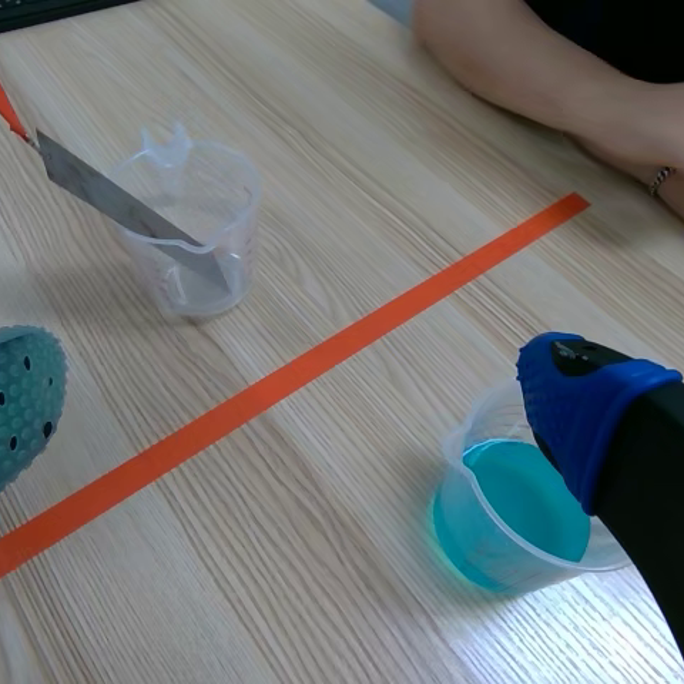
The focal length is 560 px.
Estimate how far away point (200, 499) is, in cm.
32.3
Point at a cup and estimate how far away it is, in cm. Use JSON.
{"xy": [200, 184], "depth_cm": 38.0}
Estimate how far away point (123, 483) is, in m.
0.324
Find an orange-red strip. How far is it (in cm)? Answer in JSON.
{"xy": [16, 547], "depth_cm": 30.1}
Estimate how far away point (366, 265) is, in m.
0.432
